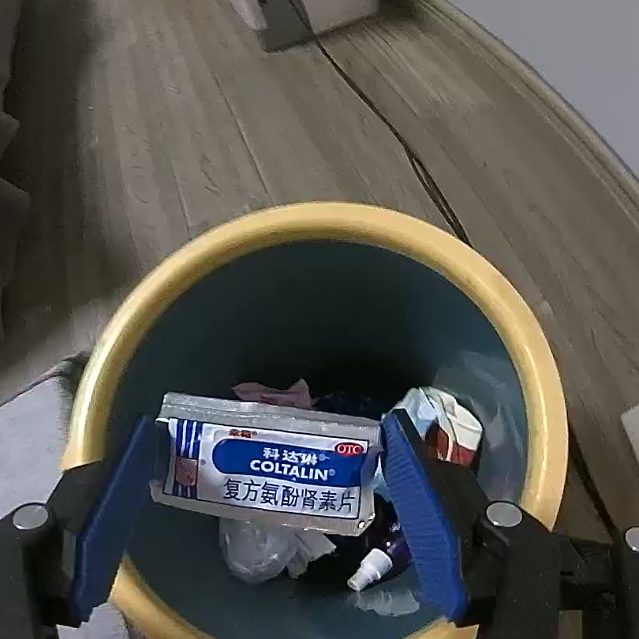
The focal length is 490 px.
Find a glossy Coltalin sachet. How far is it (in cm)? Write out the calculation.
Position in the image: (275, 457)
Opposite edges: (168, 449), (373, 480)
Size in pixels = sqrt((373 - 168)^2 + (480 - 449)^2) = 207 px
Real size: about 5.1 cm
Distance from the camera = focal length * real size / size in pixels = 490 * 5.1 / 207 = 12.1 cm
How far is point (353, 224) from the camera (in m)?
0.263
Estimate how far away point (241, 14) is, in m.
0.839
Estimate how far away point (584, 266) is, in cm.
46.2
